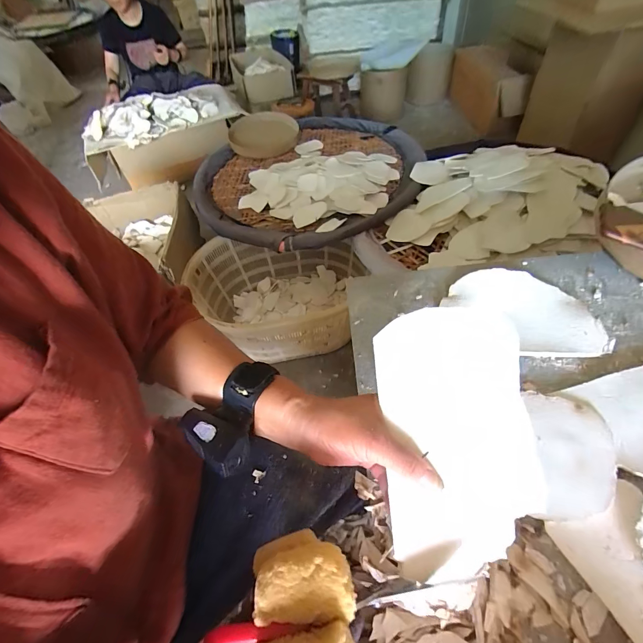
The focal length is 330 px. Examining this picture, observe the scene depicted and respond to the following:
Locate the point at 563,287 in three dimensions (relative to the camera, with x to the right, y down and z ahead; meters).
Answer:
(0.346, -0.048, 0.475)

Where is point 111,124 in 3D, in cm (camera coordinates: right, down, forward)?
(-117.3, -110.2, 185.2)

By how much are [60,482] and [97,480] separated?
0.79 inches

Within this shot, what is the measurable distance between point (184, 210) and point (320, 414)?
4.307ft

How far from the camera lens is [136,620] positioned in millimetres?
260

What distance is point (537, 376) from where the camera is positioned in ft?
1.324

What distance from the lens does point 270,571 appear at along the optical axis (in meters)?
0.200

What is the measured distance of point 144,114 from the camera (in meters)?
1.833

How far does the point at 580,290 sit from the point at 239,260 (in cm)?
102.9

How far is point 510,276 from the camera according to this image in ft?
1.549

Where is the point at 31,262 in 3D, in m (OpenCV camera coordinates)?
(-0.164, -0.033, 0.187)

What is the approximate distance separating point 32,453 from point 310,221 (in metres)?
1.007

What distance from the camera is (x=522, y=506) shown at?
248 millimetres

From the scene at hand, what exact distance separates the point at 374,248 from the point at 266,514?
799 millimetres

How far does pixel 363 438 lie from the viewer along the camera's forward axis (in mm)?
251

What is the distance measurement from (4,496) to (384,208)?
1066 millimetres

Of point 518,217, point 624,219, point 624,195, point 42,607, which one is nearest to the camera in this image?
point 42,607

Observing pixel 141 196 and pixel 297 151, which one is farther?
pixel 297 151

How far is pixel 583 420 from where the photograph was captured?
35.4 centimetres

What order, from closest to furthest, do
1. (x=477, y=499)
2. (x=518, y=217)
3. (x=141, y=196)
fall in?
(x=477, y=499), (x=518, y=217), (x=141, y=196)

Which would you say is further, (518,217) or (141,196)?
(141,196)

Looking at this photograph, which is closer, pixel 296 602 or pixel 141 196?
pixel 296 602

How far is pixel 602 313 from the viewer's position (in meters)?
0.444
